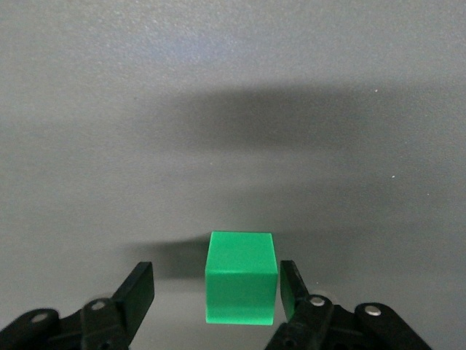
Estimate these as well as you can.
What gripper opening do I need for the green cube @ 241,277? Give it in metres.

Around 0.033 metres

